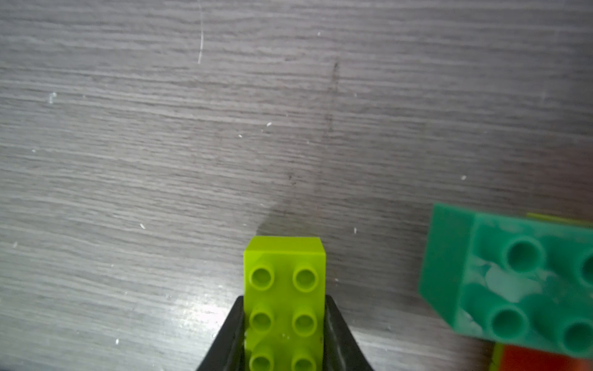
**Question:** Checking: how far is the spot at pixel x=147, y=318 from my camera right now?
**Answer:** 11.0 centimeters.

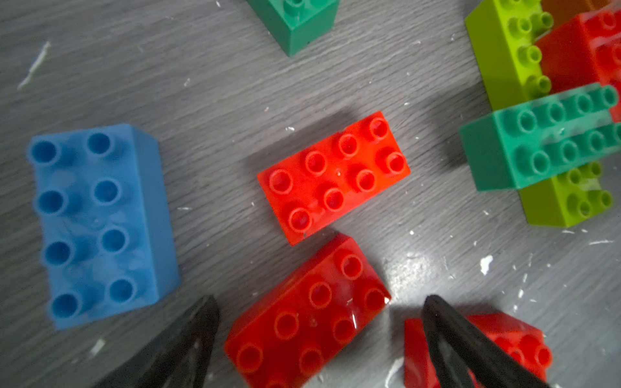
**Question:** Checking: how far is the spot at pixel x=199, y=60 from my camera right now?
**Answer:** 10.5 centimeters.

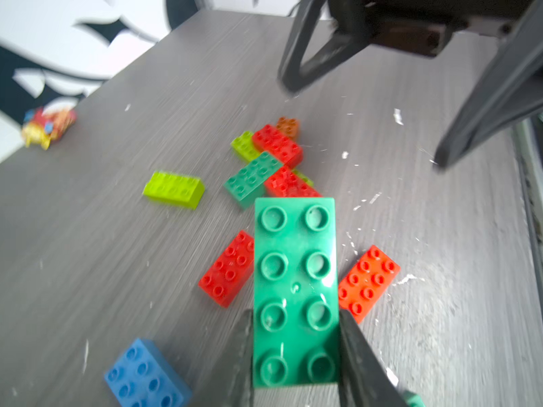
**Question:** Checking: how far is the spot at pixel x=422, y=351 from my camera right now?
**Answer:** 18.6 centimeters.

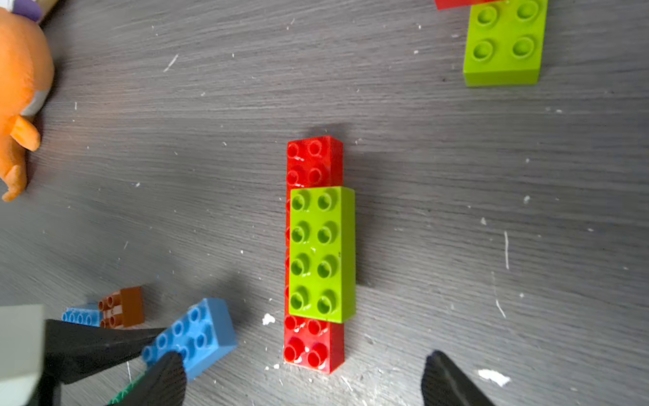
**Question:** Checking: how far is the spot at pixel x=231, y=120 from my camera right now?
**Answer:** 26.6 centimeters.

